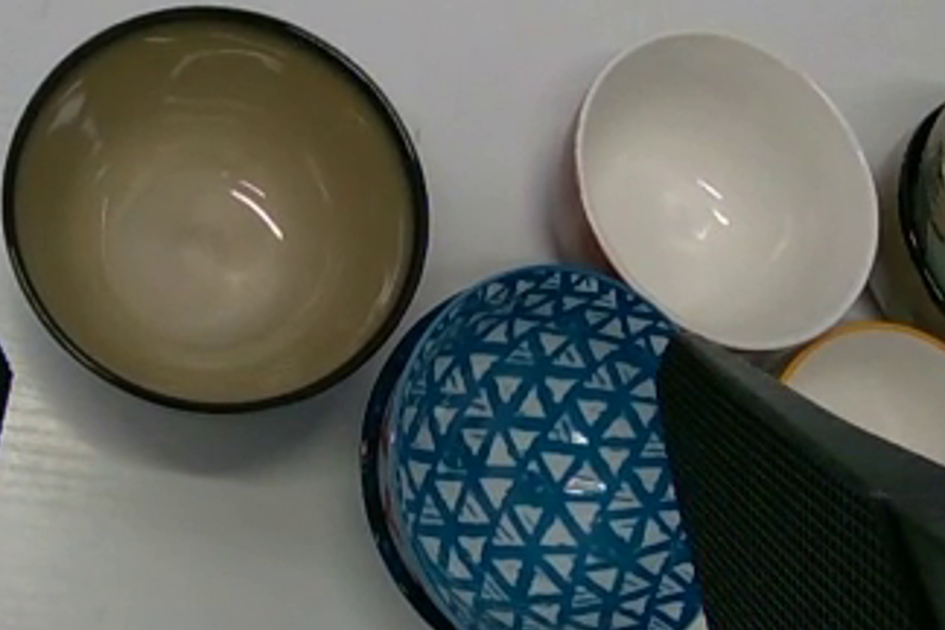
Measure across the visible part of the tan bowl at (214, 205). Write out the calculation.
Actual span ~ 12.3 cm
Edges: (4, 210), (427, 210)
Span in pixels = 427 - 4 = 423 px
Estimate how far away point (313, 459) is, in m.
0.379
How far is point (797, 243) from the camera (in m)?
0.417
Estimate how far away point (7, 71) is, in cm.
39.1
